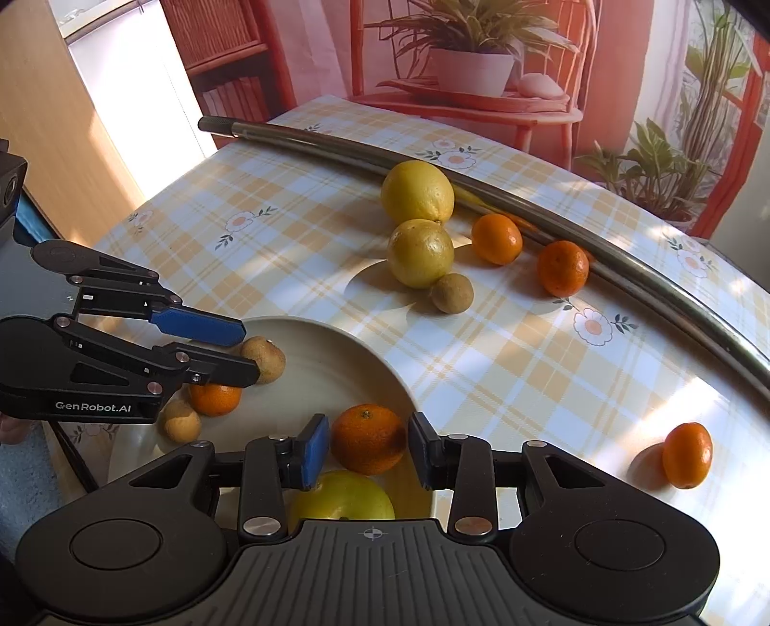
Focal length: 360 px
To fit around the yellow-green round fruit at column 421, row 251, the fingers should spread 45 mm.
The real-world distance between the yellow-green round fruit at column 421, row 251 and the orange fruit at column 367, row 436 is approximately 123 mm.
For the yellow-green round fruit at column 421, row 251 versus the orange fruit at column 367, row 436, the deeper object is the yellow-green round fruit.
